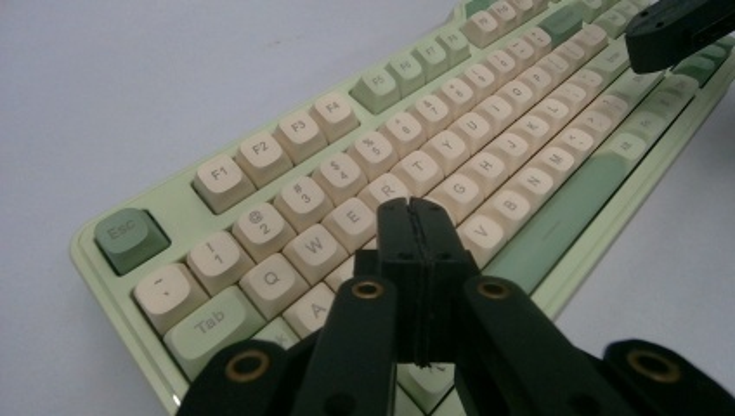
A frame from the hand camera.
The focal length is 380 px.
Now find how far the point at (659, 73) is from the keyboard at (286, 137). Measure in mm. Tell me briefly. The distance is about 213mm.
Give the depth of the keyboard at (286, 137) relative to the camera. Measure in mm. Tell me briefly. Roughly 156mm.
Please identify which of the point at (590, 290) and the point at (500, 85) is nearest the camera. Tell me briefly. Going with the point at (590, 290).
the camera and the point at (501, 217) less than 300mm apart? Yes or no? Yes
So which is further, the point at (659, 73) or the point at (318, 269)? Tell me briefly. The point at (659, 73) sits farther back.
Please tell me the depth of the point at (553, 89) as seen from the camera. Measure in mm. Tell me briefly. Close to 205mm.
